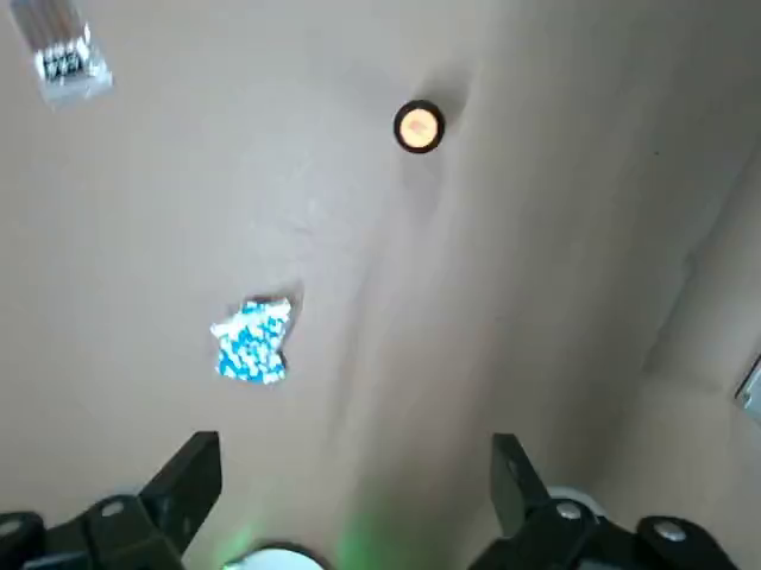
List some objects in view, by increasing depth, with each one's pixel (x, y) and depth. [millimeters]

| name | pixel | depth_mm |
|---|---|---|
| white round object | [419, 127] | 370 |
| clear plastic package | [68, 65] | 461 |
| blue and white packet | [251, 341] | 541 |

